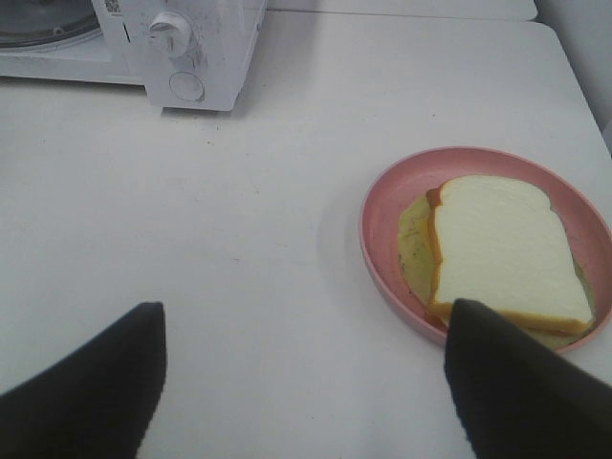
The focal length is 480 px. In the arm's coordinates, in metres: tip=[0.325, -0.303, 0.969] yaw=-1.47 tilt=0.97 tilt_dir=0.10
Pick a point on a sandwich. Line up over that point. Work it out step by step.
Sandwich: at (502, 253)
Spot straight below the gripper: below the picture
Offset right in the picture ≈ 0.152 m
Offset up in the picture ≈ 0.135 m
Picture right, in the arm's axes = (cos(yaw), sin(yaw)) = (cos(-1.47), sin(-1.47)) = (0.101, -0.995)
Picture up, in the arm's axes = (-sin(yaw), cos(yaw)) = (0.995, 0.101)
Move = offset right · picture right + offset up · picture up = 0.152 · (0.101, -0.995) + 0.135 · (0.995, 0.101) = (0.150, -0.138) m
Target = tip + move = (0.325, -0.303) + (0.150, -0.138) = (0.475, -0.441) m
Length of the move = √(0.150² + (-0.138)²) = 0.204 m
Lined up before the move (within 0.02 m)? 0.204 ≥ 0.02, so no
